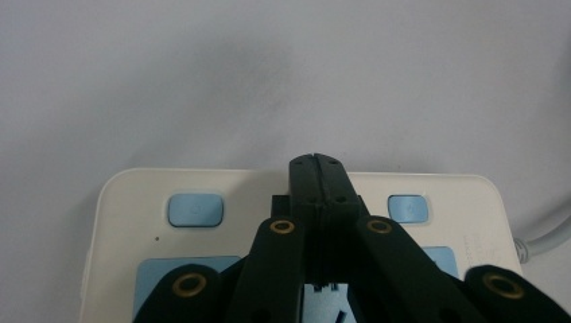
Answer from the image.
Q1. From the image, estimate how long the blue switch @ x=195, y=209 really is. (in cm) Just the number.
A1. 1.9

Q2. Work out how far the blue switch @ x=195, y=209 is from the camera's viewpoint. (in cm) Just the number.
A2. 10.5

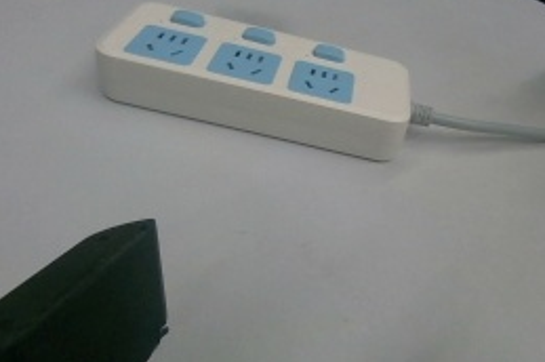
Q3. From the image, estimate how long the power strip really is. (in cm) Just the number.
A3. 16.6

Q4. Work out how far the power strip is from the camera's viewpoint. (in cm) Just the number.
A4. 23.5

